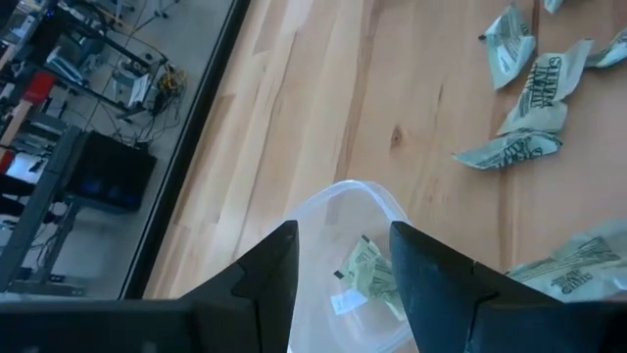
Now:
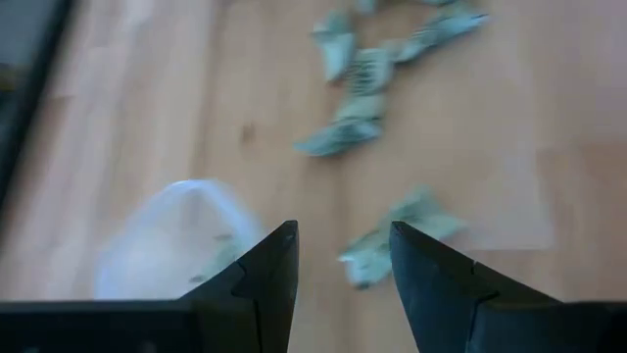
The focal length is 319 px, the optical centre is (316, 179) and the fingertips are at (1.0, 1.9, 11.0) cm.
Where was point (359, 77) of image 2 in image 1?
[536, 86]
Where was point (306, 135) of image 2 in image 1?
[467, 146]
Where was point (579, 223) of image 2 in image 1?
out of view
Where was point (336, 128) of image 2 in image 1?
[506, 141]
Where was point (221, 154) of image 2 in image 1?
[371, 158]
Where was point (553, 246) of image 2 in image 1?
out of view
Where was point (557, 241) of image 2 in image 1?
out of view
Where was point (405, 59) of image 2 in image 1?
[606, 64]
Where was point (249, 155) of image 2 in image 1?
[400, 162]
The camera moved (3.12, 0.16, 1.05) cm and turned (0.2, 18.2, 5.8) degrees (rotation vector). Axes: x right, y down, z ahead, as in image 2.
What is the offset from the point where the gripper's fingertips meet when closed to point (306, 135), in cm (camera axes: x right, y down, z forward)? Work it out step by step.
Match in image 1: (467, 146)
Lens distortion: small
With the camera's turn undone = (467, 146) rotated by (-0.2, -18.2, -5.8) degrees = (352, 141)
Shift in x = 352 - 306 = 46 px
Pixels from centre = 352 - 316 = 36 px
Depth = (focal length · move right - pixels from centre · move ahead) / shift = (319 · 3.12 - 36 · 1.05) / 46 = (995.28 - 37.8) / 46 = 957.48 / 46 = 20.8 cm
Right of the camera = (x - centre x) · depth / focal length = (306 - 316) · 20.8 / 319 = -0.7 cm
Down from the camera = (y - centre y) · depth / focal length = (135 - 179) · 20.8 / 319 = -2.9 cm
Offset = (right, down, depth) - fingertips = (-0.7, -2.9, 20.8) - (1.0, 1.9, 11.0) = (-1.7, -4.8, 9.8) cm
Would the fingertips close on that exact spot? no
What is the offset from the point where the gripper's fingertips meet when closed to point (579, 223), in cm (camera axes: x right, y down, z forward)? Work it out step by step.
Match in image 1: out of view, so can't triangulate
Estimated depth ≈ 14.0 cm
Right of the camera ≈ 11.7 cm
Down from the camera ≈ 1.9 cm
Offset = (right, down, depth) - fingertips = (11.7, 1.9, 14.0) - (1.0, 1.9, 11.0) = (10.7, 0.0, 3.0) cm
Would the fingertips close on that exact spot? no
